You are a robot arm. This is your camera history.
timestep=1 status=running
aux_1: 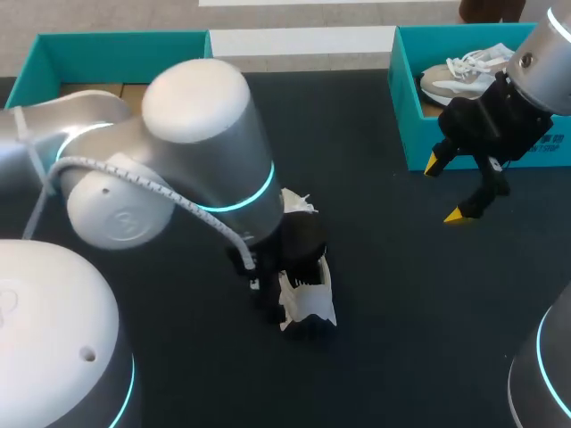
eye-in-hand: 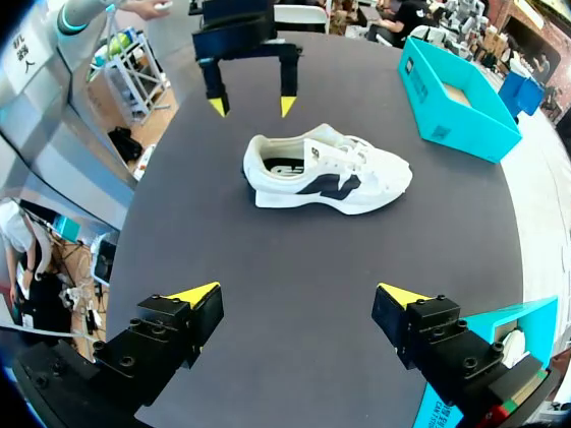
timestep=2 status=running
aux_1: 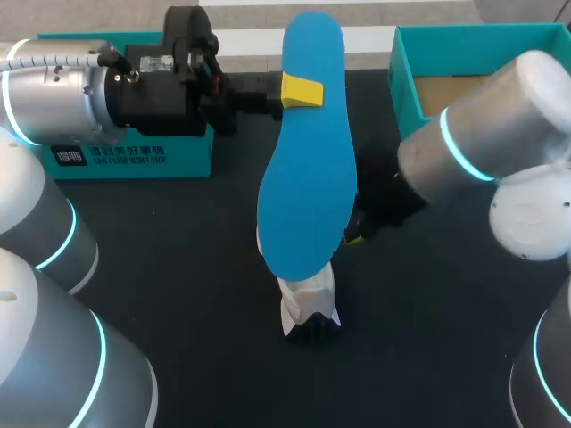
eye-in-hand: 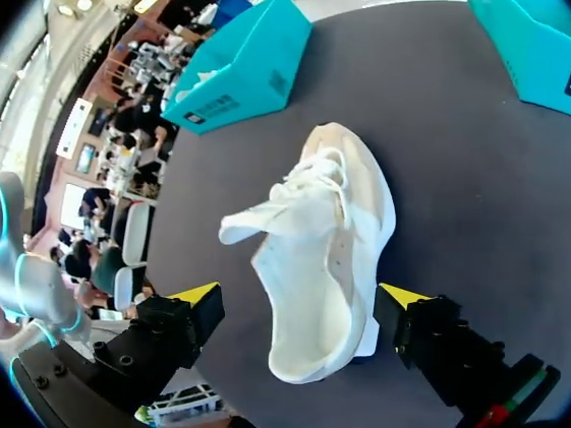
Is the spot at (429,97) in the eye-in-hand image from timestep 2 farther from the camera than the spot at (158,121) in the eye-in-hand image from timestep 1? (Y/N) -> N
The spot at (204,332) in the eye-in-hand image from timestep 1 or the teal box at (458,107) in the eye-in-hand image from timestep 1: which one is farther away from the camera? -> The teal box at (458,107) in the eye-in-hand image from timestep 1
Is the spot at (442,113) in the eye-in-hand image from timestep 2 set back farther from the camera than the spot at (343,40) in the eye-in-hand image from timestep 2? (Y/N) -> N
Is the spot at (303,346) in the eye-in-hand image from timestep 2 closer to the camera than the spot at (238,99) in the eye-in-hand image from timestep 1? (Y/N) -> Y
